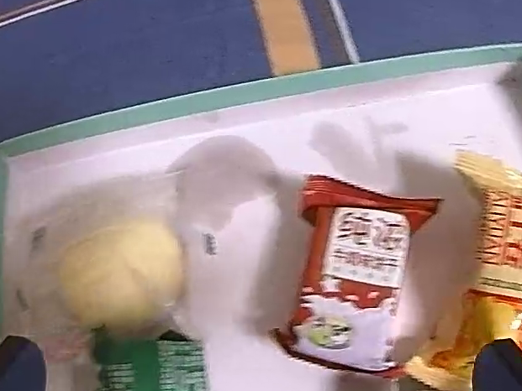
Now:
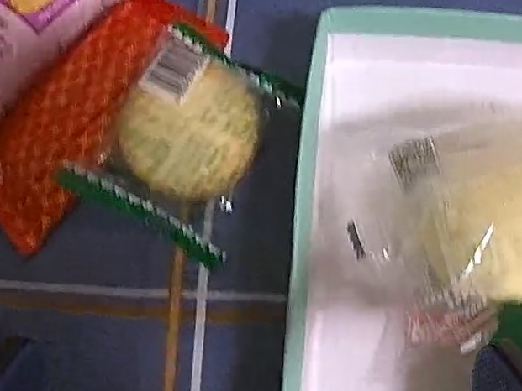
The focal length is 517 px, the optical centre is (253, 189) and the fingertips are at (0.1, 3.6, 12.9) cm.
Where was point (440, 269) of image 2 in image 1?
[58, 314]
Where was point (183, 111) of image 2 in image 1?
out of view
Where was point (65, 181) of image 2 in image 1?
out of view
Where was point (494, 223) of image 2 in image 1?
[72, 279]
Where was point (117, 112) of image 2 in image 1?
out of view
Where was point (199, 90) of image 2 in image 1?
out of view
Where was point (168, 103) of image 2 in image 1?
out of view
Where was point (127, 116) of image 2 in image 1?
out of view
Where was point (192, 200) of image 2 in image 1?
out of view
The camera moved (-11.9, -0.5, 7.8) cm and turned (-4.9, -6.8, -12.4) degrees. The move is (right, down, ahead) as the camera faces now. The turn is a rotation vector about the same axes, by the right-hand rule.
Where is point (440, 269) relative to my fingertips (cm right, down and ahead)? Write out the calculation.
Same point in image 1: (58, 314)
Lens distortion: too large to triangulate
Depth ≈ 13.0 cm
Right of the camera ≈ 5.0 cm
Down from the camera ≈ 2.2 cm
Offset = (right, down, depth) − fingertips = (5.0, 2.2, 13.0) − (0.1, 3.6, 12.9) = (4.9, -1.4, 0.1) cm
If I closed now, would that point be between the fingertips? maybe
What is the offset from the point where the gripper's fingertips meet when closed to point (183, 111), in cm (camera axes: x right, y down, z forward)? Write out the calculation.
Same point in image 1: out of view, so can't triangulate
Depth ≈ 17.6 cm
Right of the camera = (x − centre x) × depth ÷ focal length = (183 − 253) × 17.6 ÷ 517 = -2.4 cm
Down from the camera = (y − centre y) × depth ÷ focal length = (111 − 189) × 17.6 ÷ 517 = -2.7 cm
Offset = (right, down, depth) − fingertips = (-2.4, -2.7, 17.6) − (0.1, 3.6, 12.9) = (-2.5, -6.3, 4.7) cm
If I closed now, would that point be between the fingertips? no
